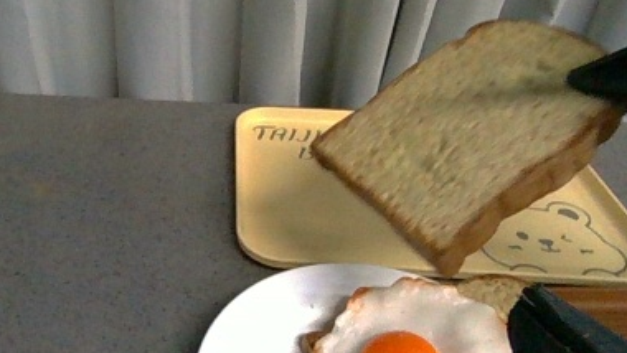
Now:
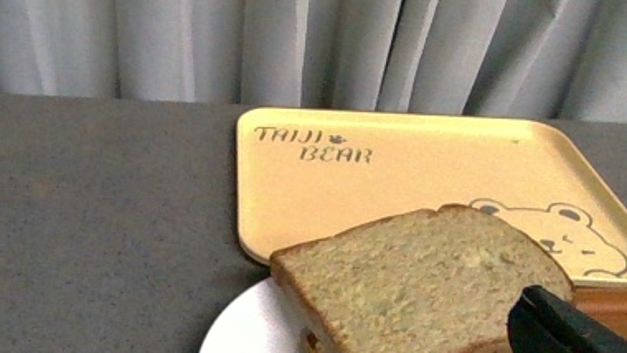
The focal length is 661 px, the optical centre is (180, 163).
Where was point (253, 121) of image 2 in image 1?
[251, 120]
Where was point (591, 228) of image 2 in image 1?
[590, 227]
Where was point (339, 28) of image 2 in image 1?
[337, 27]
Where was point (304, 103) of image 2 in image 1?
[302, 102]
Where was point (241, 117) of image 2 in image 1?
[240, 116]
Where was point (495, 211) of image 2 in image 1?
hidden
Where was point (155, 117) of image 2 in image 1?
[154, 117]
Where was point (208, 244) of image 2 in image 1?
[207, 244]
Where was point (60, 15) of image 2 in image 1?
[58, 15]
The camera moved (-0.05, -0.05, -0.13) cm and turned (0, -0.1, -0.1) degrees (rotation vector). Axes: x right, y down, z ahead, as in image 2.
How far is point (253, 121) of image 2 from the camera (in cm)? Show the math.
In image 1: (251, 120)
Lens distortion: small
Corrected for the turn = (251, 120) rotated by (0, 0.1, 0.1) degrees = (252, 120)
Shift in x = 252 − 253 = -1 px, too small to triangulate
Depth by eye ≈ 64.9 cm
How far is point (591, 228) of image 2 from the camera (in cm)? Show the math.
In image 1: (590, 227)
Lens distortion: small
Corrected for the turn = (590, 227) rotated by (0, 0.1, 0.1) degrees = (591, 228)
Shift in x = 591 − 591 = 0 px, too small to triangulate
Depth by eye ≈ 51.6 cm
